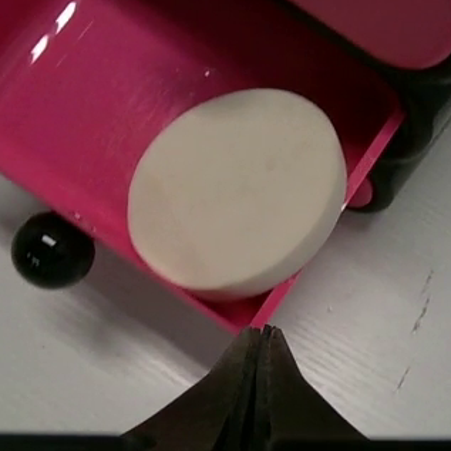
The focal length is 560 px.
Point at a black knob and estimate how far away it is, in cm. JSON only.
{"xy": [51, 253], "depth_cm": 20.7}
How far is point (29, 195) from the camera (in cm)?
30.0
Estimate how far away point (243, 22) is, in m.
0.244
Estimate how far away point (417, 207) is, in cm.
31.7
